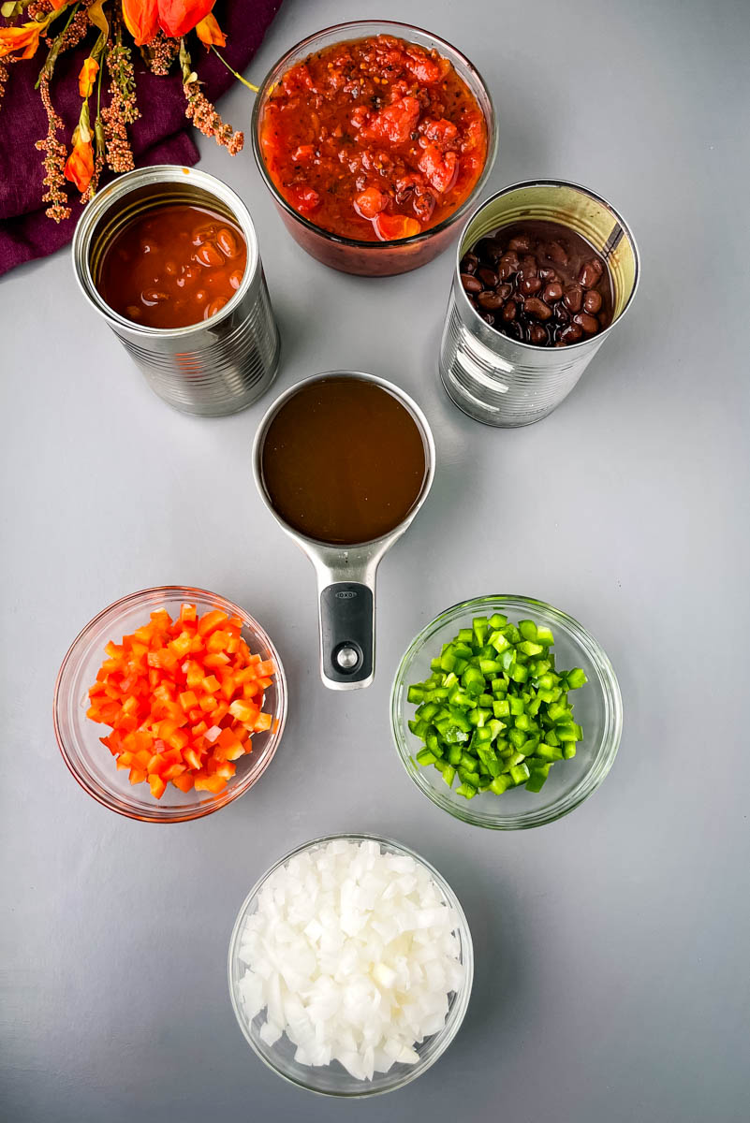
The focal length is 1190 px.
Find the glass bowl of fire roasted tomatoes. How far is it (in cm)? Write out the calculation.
Position in the image: (373, 144)
Edges: (373, 22), (375, 274)
Size in the image = sqrt((375 - 373)**2 + (274 - 22)**2) = 252 px
Actual size ~ 11.4 cm
Distance = focal length * actual size / size in the image = 1190 * 11.4 / 252 = 53.8 cm
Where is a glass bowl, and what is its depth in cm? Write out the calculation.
Position in the image: (336, 1071)
Edges: (300, 1087), (423, 858)
Size in the image = sqrt((423 - 300)**2 + (1087 - 858)**2) = 260 px
Actual size ~ 11.7 cm
Distance = focal length * actual size / size in the image = 1190 * 11.7 / 260 = 53.5 cm
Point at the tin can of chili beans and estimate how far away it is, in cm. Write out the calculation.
Position in the image: (203, 344)
Edges: (125, 176), (242, 408)
Size in the image = sqrt((242 - 125)**2 + (408 - 176)**2) = 260 px
Actual size ~ 11.1 cm
Distance = focal length * actual size / size in the image = 1190 * 11.1 / 260 = 50.8 cm
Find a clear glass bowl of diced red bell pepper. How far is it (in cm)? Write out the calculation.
Position in the image: (90, 731)
Edges: (122, 814), (204, 590)
Size in the image = sqrt((204 - 122)**2 + (814 - 590)**2) = 239 px
Actual size ~ 11.4 cm
Distance = focal length * actual size / size in the image = 1190 * 11.4 / 239 = 56.8 cm
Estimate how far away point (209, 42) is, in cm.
56.1
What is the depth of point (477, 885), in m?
0.569
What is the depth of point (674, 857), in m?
0.576
